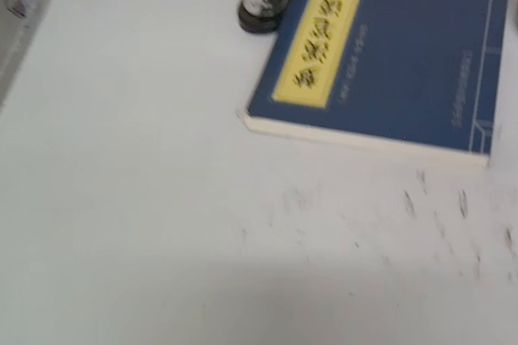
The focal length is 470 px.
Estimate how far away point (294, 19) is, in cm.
28.4
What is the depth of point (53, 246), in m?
0.24
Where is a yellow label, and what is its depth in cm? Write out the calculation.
Position in the image: (310, 69)
Endpoints: (294, 38), (342, 53)
Size in pixels = √((342 − 294)² + (53 − 38)²) = 50 px
Physical size ≈ 3.0 cm
Depth = focal length × physical size / size in pixels = 470 × 3.0 / 50 = 28.2 cm
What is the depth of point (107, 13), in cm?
33.0
